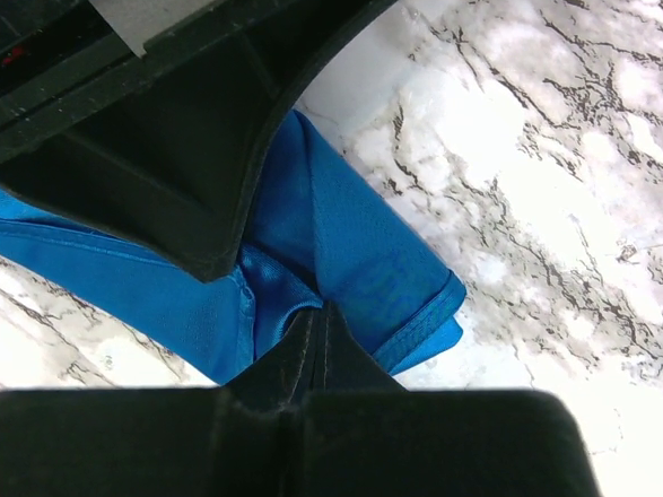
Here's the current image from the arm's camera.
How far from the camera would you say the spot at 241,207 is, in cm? 12.4
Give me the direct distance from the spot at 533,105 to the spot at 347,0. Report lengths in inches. 3.3
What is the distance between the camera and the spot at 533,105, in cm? 13.8
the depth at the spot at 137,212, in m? 0.122
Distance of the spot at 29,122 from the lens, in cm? 8.2
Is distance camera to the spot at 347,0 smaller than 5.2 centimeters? No.
